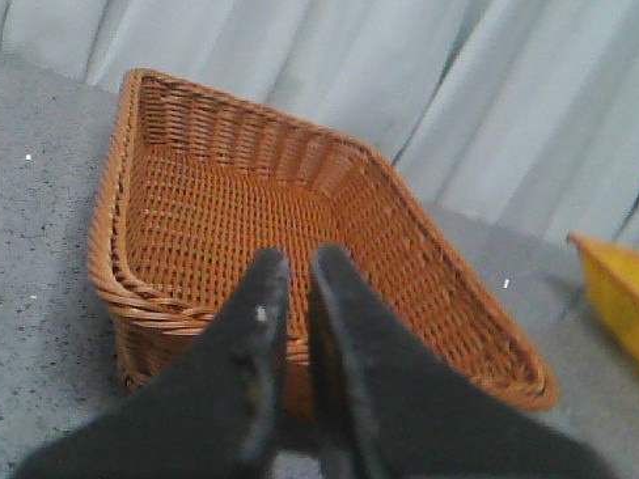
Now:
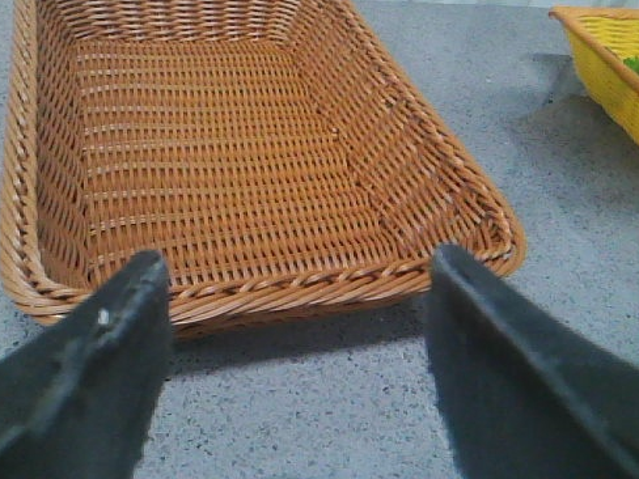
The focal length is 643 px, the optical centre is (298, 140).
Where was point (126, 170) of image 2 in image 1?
[178, 250]
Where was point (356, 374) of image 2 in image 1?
out of view
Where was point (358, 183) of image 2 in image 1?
hidden
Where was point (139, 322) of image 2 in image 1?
on the gripper
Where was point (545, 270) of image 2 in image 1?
hidden
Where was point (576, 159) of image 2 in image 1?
[589, 371]
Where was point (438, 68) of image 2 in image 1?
hidden
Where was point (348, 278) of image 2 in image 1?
hidden
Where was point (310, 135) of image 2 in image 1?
hidden
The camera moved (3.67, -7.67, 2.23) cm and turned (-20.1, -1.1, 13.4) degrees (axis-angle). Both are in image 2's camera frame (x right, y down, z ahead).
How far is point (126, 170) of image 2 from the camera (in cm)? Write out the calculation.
Same point in image 1: (178, 250)
Lens distortion: small
With the camera's turn undone = (178, 250) rotated by (20.1, 1.1, -13.4) degrees = (193, 48)
Disparity in y = 48 - 170 = -122 px
Pixels from centre = 48 - 140 = -92 px
Depth = (focal length * move down - pixels from centre * move ahead) / disparity = (643 * (-7.67) - (-92) * 2.23) / (-122) = (-4931.81 - (-205.16)) / (-122) = -4726.65 / (-122) = 38.7 cm
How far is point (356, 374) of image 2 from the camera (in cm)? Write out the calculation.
Same point in image 1: out of view, so can't triangulate
Depth ~ 31.8 cm
